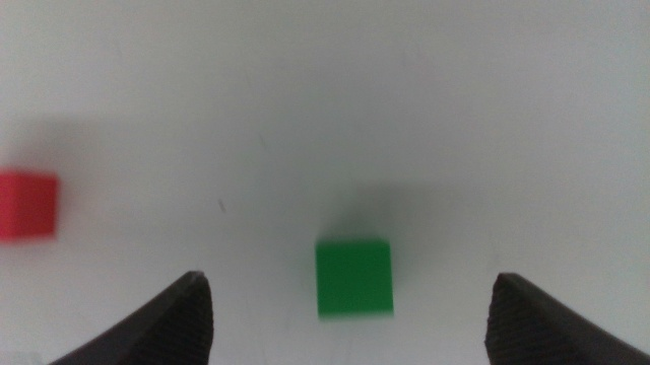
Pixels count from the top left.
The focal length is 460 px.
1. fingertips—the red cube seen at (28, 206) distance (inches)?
roughly 10.9 in
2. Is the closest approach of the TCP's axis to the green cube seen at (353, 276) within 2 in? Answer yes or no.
no
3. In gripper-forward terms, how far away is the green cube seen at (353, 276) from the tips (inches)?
6.1 in or so.
